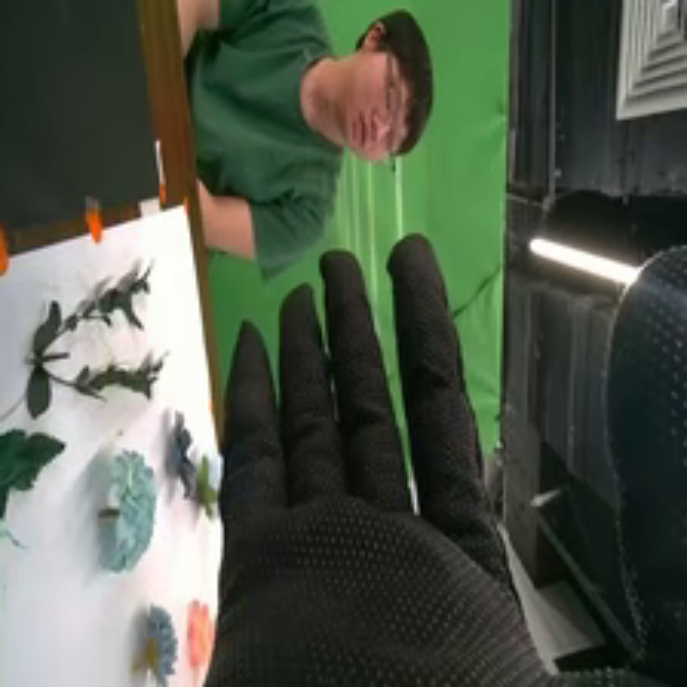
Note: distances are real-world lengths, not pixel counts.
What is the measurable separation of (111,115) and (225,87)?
1.480ft

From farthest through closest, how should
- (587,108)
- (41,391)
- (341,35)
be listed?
(587,108) > (341,35) > (41,391)

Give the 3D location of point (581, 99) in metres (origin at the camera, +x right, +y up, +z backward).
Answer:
(1.652, 0.957, -2.419)

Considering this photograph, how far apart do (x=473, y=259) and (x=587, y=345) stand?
1465mm

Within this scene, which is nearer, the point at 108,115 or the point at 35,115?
the point at 35,115

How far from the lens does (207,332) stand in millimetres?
469

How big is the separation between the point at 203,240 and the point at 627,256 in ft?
8.777

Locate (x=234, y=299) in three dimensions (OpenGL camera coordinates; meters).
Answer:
(-0.435, 0.092, -1.344)

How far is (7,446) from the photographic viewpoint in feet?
0.542

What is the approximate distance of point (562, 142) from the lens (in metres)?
2.591

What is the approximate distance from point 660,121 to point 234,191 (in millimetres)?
2501

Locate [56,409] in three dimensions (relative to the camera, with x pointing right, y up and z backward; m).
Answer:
(-0.166, -0.022, -0.197)

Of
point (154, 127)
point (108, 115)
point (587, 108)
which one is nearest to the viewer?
point (108, 115)

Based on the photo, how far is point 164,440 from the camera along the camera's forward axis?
1.052ft

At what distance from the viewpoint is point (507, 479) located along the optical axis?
358.9 cm

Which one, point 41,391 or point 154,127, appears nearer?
point 41,391

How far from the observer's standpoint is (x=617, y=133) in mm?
2228

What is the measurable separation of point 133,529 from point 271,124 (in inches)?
23.49

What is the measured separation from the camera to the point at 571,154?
2.539 meters

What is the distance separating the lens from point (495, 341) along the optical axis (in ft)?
5.489

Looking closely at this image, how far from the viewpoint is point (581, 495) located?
2.801m

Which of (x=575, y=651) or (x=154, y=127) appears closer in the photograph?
(x=154, y=127)

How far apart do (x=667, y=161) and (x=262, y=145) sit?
8.059ft
